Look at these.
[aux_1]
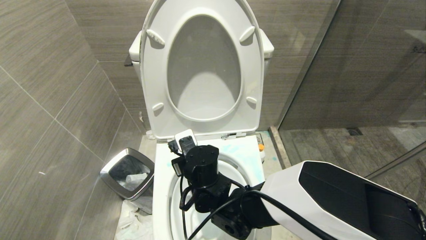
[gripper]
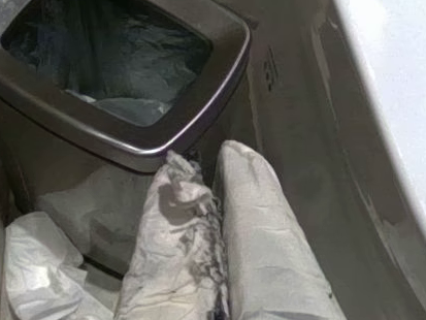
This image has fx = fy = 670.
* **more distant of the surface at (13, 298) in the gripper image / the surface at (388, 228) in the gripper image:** surface at (13, 298) in the gripper image
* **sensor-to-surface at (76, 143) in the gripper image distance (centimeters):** 59
